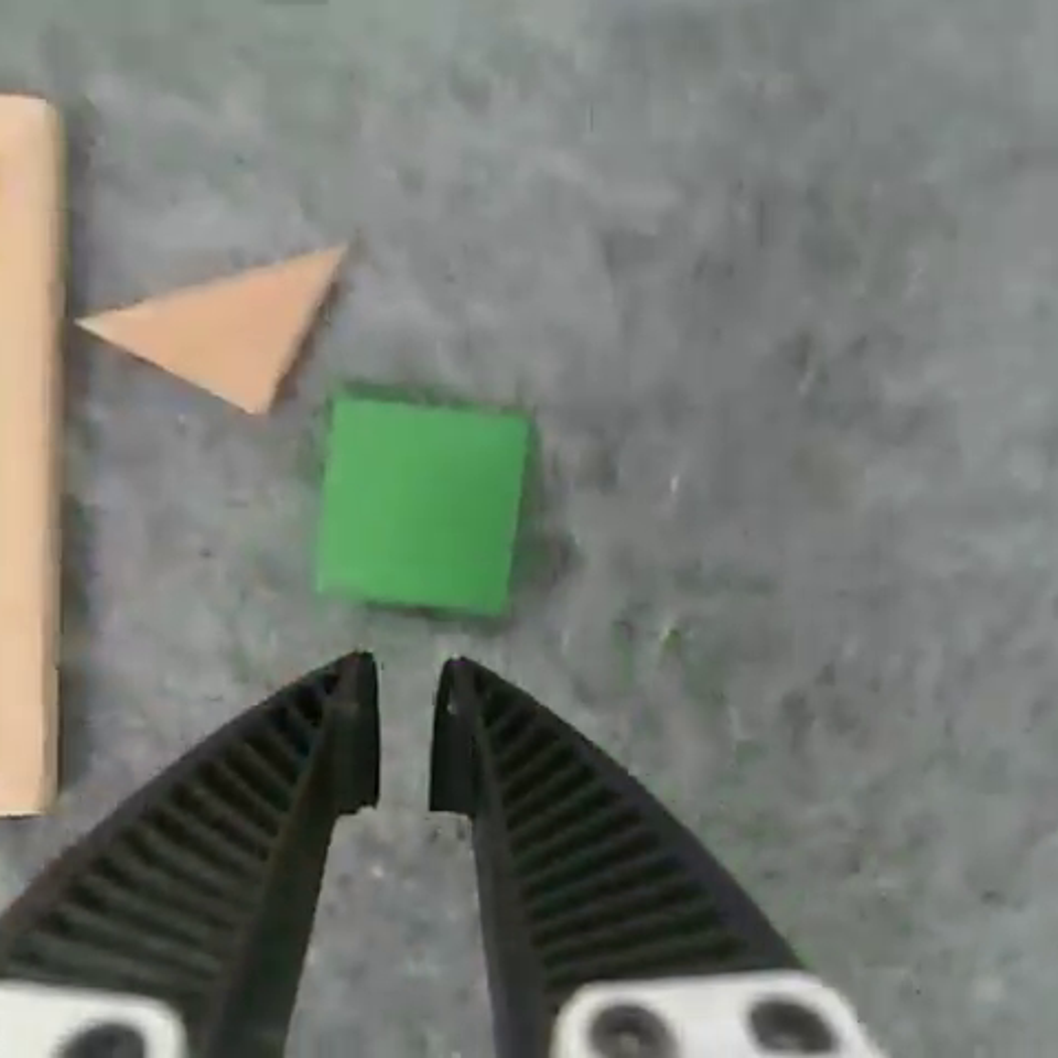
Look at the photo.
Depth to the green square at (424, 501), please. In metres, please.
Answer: about 0.18 m
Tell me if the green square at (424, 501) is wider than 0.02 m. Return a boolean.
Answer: true
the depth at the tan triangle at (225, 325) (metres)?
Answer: about 0.18 m
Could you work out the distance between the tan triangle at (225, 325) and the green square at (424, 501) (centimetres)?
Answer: about 5 cm
